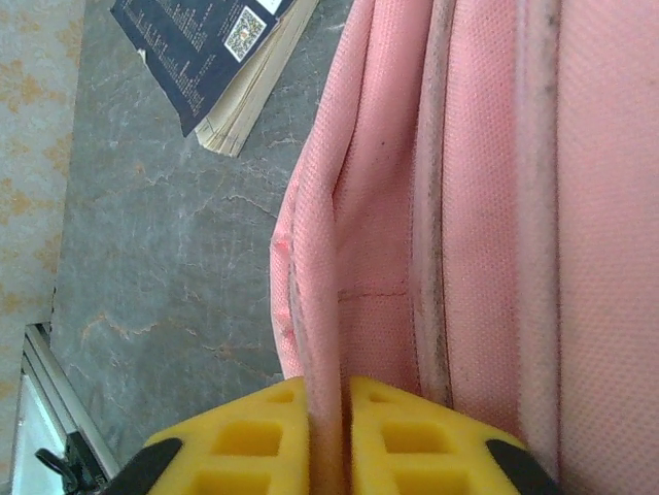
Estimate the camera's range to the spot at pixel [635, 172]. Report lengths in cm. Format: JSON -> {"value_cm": 6.1}
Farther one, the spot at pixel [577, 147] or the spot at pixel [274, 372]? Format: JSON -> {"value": "spot at pixel [274, 372]"}
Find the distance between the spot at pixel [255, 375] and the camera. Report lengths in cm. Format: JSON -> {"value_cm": 24.3}
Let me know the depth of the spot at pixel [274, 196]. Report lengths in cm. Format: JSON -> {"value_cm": 23.0}
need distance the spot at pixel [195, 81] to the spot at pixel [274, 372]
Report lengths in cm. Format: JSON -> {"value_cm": 18.0}
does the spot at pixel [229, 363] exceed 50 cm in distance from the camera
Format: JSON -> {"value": false}
